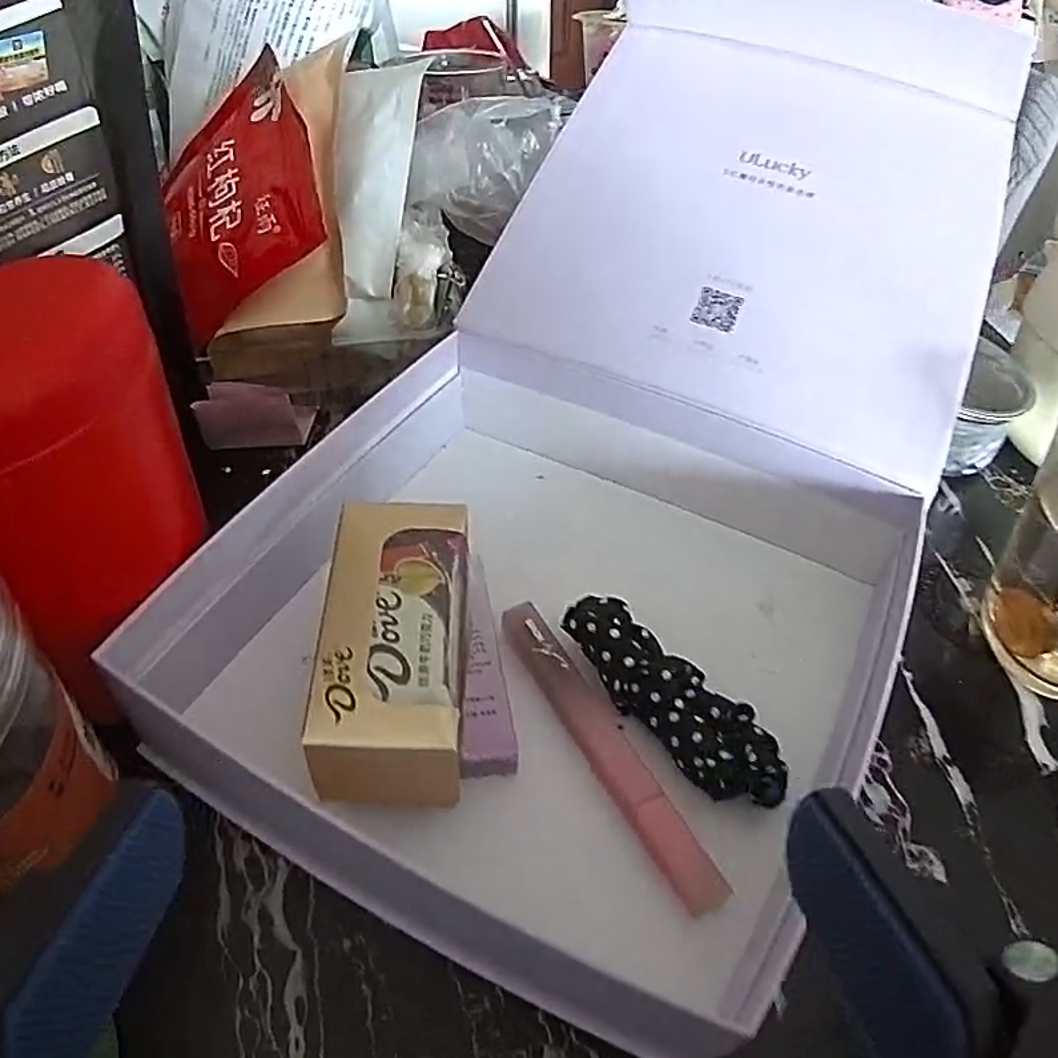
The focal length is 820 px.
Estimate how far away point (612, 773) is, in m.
0.262
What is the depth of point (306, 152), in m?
0.339
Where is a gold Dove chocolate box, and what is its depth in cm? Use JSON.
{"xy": [387, 672], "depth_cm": 23.8}
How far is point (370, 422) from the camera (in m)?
0.336
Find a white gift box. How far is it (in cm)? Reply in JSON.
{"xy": [691, 395], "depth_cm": 32.6}
